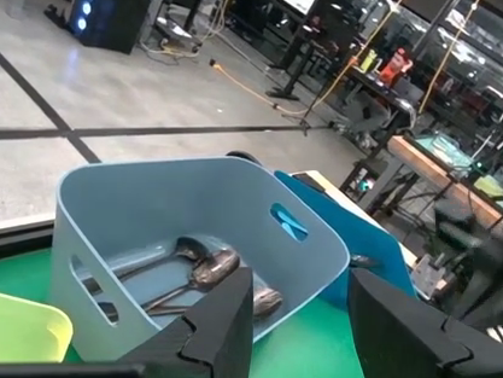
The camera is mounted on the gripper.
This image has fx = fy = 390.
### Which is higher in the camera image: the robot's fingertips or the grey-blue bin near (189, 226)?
the grey-blue bin near (189, 226)

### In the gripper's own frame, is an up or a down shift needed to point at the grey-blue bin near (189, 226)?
down

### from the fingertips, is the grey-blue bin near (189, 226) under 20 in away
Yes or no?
yes

